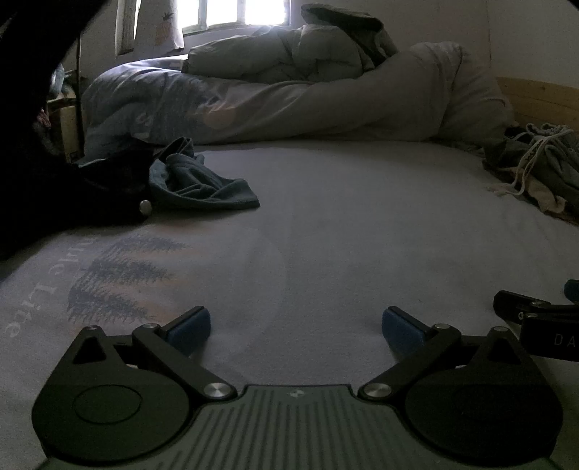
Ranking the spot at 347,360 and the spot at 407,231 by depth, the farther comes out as the spot at 407,231.
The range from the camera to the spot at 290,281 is 161 mm.
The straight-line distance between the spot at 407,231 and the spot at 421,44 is 848 mm.
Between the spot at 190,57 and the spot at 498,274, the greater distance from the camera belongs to the spot at 190,57.
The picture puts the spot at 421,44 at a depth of 629 mm.
